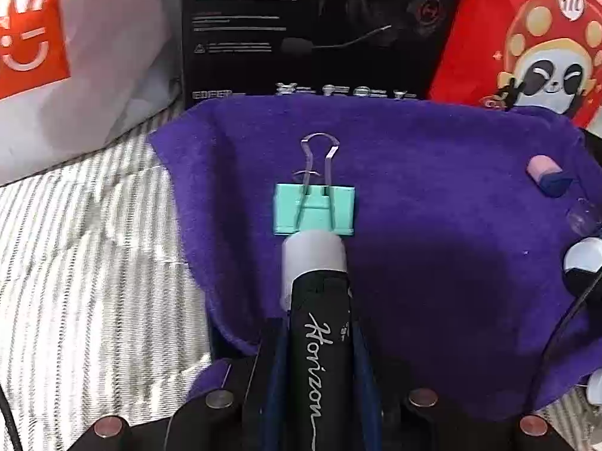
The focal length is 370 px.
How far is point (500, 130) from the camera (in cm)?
27.4
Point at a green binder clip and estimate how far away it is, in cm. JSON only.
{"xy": [302, 207], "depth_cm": 19.2}
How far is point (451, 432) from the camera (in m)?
0.062
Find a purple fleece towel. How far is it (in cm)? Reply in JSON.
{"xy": [455, 247], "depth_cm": 20.9}
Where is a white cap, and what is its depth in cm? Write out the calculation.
Position in the image: (306, 250)
Opposite edges: (282, 277), (340, 239)
Apparent size = sqrt((340 - 282)^2 + (277 - 239)^2) = 69 px
True size ≈ 3.1 cm
Distance from the camera = focal length * true size / apparent size = 370 * 3.1 / 69 = 16.6 cm
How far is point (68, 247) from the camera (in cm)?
17.6
